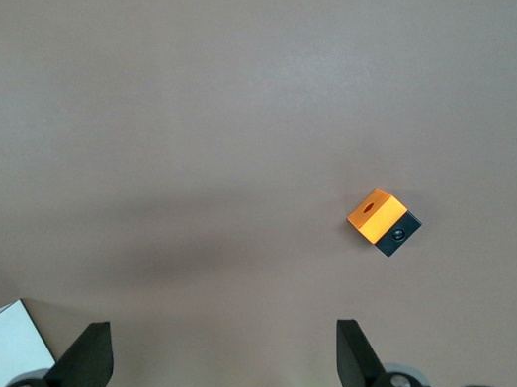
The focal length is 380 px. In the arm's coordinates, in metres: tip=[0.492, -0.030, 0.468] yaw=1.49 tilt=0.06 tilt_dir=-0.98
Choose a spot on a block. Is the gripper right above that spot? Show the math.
Block: at (382, 219)
Going straight down, the gripper lands at: (252, 180)
Error right in the picture ≈ 0.191 m
Error up in the picture ≈ -0.049 m
Picture right, in the arm's axes = (cos(yaw), sin(yaw)) = (cos(1.49), sin(1.49)) = (0.081, 0.997)
Picture up, in the arm's axes = (-sin(yaw), cos(yaw)) = (-0.997, 0.081)
Move = error right × picture right + error up × picture up = 0.191 × (0.081, 0.997) + (-0.049) × (-0.997, 0.081) = (0.064, 0.186) m
Target = tip + move = (0.492, -0.030) + (0.064, 0.186) = (0.556, 0.156) m
Distance to move = √(0.064² + 0.186²) = 0.197 m
Lined up (within 0.02 m)? 0.197 ≥ 0.02, so no
